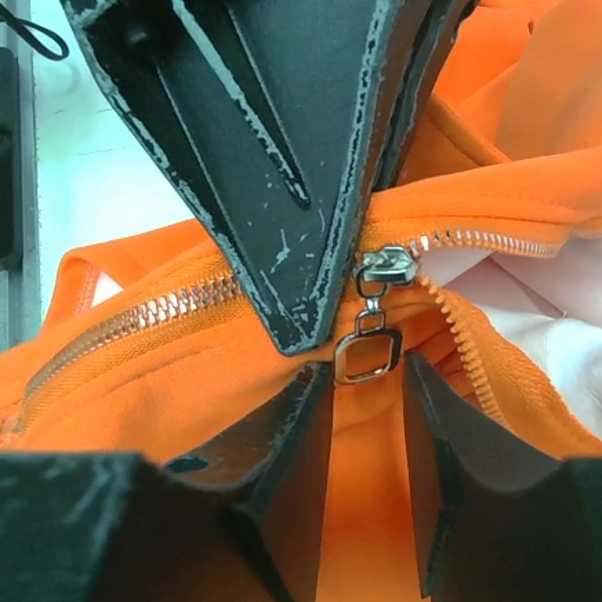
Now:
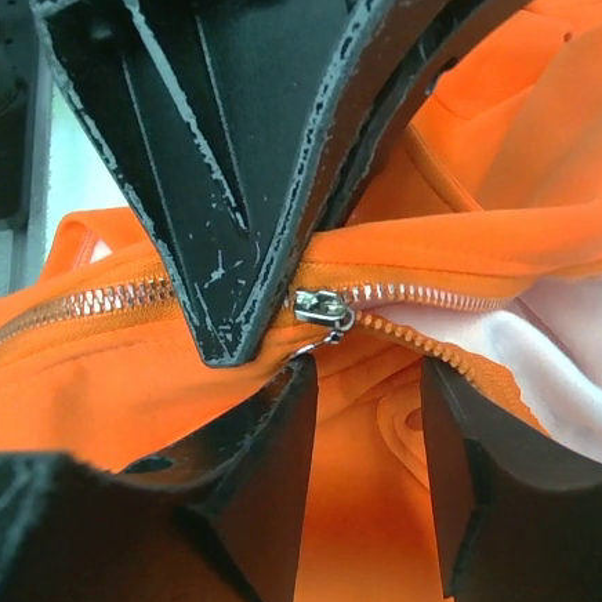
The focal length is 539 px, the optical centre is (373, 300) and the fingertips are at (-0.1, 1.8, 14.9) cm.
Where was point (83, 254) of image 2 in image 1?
[86, 289]
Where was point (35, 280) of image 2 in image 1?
[35, 318]
